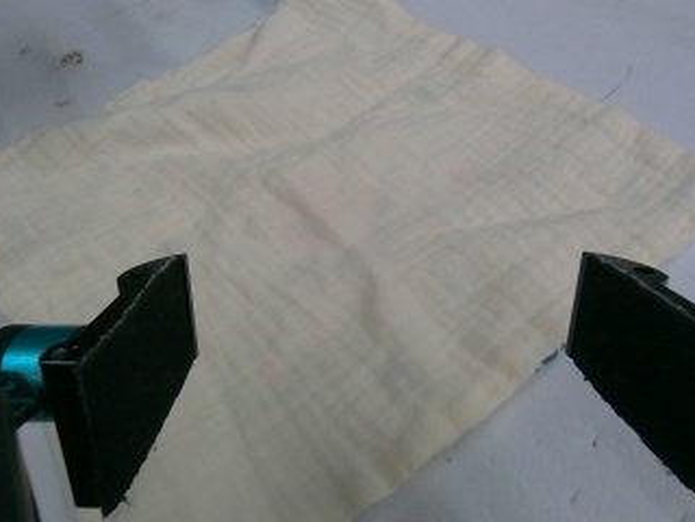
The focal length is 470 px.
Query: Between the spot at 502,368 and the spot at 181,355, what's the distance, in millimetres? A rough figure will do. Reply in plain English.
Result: Just about 119 millimeters.
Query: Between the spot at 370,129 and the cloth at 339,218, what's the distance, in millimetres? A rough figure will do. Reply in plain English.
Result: Just about 59 millimeters.
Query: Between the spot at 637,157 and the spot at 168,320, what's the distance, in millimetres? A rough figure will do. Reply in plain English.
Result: Just about 218 millimeters.
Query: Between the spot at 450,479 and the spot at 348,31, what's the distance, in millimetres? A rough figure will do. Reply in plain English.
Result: Just about 267 millimeters.
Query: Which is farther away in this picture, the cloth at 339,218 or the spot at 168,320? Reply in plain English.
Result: That would be the cloth at 339,218.
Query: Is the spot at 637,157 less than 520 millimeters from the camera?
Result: Yes
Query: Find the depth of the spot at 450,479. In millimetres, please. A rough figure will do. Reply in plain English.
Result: Close to 152 millimeters.
